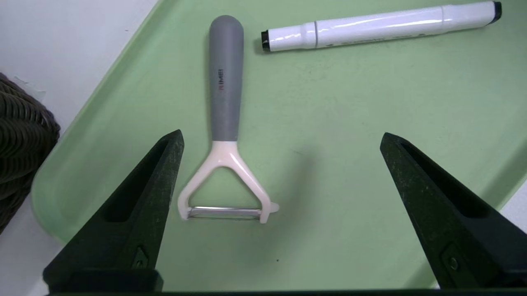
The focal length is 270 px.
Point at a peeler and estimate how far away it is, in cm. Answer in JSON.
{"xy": [225, 31], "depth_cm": 17.5}
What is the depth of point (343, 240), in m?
0.186
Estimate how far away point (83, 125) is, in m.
0.203
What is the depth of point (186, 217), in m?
0.192
